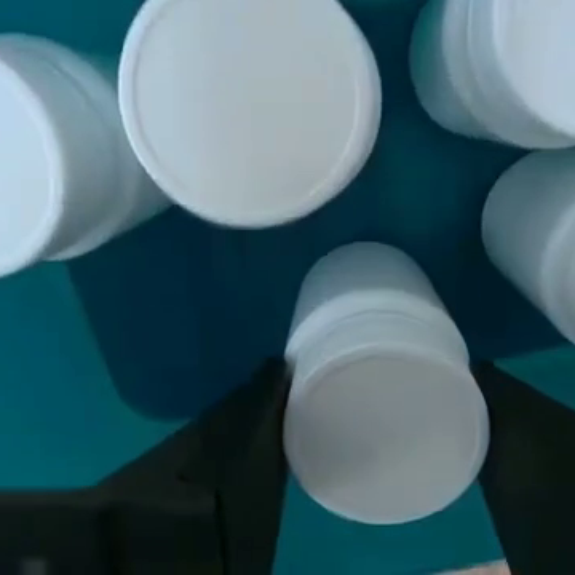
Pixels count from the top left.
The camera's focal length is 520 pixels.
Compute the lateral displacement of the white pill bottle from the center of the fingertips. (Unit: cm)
Roughly 0.3 cm left for the white pill bottle.

